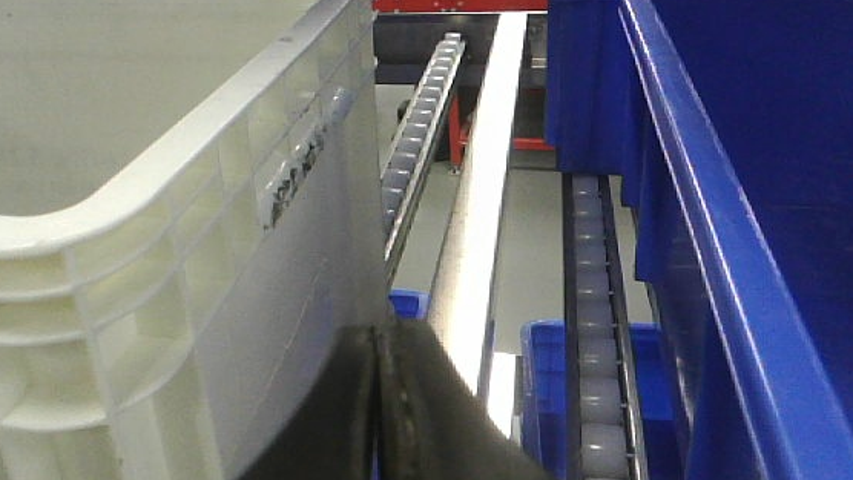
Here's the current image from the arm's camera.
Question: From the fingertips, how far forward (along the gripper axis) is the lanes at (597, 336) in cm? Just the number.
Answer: 30.4

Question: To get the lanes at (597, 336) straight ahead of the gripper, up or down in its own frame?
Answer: down

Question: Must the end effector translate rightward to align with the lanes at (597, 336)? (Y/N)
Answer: Y.

